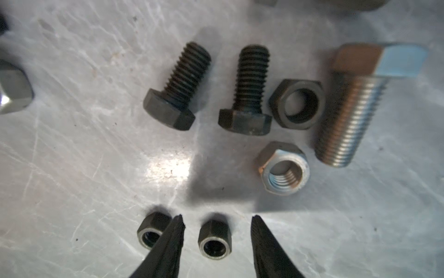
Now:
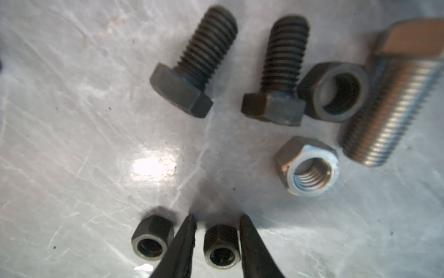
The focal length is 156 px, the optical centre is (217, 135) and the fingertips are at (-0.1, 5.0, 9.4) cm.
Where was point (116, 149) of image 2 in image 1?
[122, 157]
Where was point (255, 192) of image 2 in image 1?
[241, 191]
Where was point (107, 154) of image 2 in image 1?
[115, 160]
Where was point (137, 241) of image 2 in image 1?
[142, 234]
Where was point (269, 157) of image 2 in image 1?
[251, 160]
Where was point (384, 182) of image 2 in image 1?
[361, 180]
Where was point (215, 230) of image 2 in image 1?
[208, 225]
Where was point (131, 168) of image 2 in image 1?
[135, 172]
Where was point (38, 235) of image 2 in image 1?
[63, 229]
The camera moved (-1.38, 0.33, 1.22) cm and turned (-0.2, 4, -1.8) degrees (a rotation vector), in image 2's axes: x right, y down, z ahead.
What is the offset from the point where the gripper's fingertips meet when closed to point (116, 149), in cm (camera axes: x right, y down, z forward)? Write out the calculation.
In image 1: (122, 157)
Lens distortion: small
Without the rotation = (122, 157) rotated by (0.2, -4, 1.8) degrees = (106, 154)
Disparity in x = 106 - 116 = -10 px
Pixels from centre = 106 - 217 = -111 px
Depth = (focal length * move right - pixels from centre * move ahead) / disparity = (156 * (-1.38) - (-111) * 1.22) / (-10) = (-215.28 - (-135.42)) / (-10) = -79.86 / (-10) = 8.0 cm
Right of the camera = (x - centre x) * depth / focal length = (116 - 217) * 8.0 / 156 = -5.2 cm
Down from the camera = (y - centre y) * depth / focal length = (149 - 135) * 8.0 / 156 = 0.7 cm
Offset = (right, down, depth) - fingertips = (-5.2, 0.7, 8.0) - (-0.1, 5.0, 9.4) = (-5.1, -4.3, -1.4) cm
If I closed now, would that point be between the fingertips? no
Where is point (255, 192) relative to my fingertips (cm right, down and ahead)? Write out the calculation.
In image 1: (241, 191)
Lens distortion: small
Without the rotation = (241, 191) rotated by (0.2, -4, 1.8) degrees = (228, 190)
Disparity in x = 228 - 255 = -27 px
Pixels from centre = 228 - 217 = 11 px
Depth = (focal length * move right - pixels from centre * move ahead) / disparity = (156 * (-1.38) - 11 * 1.22) / (-27) = (-215.28 - 13.42) / (-27) = -228.7 / (-27) = 8.5 cm
Right of the camera ~ 2.1 cm
Down from the camera ~ 2.9 cm
Offset = (right, down, depth) - fingertips = (2.1, 2.9, 8.5) - (-0.1, 5.0, 9.4) = (2.2, -2.1, -0.9) cm
If I closed now, would that point be between the fingertips? no
